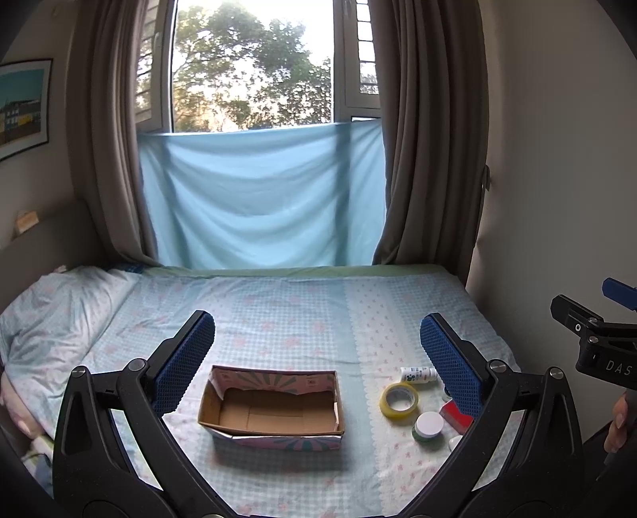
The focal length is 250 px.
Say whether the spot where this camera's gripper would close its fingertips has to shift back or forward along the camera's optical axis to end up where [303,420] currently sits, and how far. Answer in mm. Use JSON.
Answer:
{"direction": "forward", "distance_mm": 355}

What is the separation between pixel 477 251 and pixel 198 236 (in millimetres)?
1464

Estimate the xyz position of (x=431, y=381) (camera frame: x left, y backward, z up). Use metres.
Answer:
(-0.315, -0.561, -0.388)

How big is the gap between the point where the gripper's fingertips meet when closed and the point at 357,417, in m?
0.547

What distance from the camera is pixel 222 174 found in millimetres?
1109

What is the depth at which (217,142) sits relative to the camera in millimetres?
1042

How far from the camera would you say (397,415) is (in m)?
0.468

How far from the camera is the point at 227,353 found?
2.197ft

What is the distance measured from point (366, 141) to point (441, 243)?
0.606 meters

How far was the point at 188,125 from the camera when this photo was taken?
3.364 feet

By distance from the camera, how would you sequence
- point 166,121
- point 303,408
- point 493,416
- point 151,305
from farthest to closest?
point 166,121 → point 151,305 → point 303,408 → point 493,416

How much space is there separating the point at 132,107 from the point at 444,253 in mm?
1714

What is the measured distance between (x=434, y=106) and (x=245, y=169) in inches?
35.00

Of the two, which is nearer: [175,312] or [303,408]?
[303,408]

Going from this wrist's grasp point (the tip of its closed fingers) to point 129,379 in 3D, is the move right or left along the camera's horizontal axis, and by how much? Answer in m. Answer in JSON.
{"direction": "left", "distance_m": 0.064}

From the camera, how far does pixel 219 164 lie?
3.564 feet

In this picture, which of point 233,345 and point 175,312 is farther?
point 175,312

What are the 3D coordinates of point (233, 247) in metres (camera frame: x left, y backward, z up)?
(0.468, -1.276, -0.017)

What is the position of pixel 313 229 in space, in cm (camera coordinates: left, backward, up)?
(3.2, -124.9, 7.5)

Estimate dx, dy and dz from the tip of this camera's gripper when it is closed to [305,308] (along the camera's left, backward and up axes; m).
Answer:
(0.052, -0.735, -0.197)

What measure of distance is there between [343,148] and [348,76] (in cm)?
35.9

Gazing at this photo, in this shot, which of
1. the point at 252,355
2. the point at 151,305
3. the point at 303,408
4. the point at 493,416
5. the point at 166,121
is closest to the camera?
the point at 493,416

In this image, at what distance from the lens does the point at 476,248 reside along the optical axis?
40.19 inches

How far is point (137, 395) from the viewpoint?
4.9 cm

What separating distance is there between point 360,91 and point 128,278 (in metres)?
1.401

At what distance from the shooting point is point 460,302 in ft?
2.753
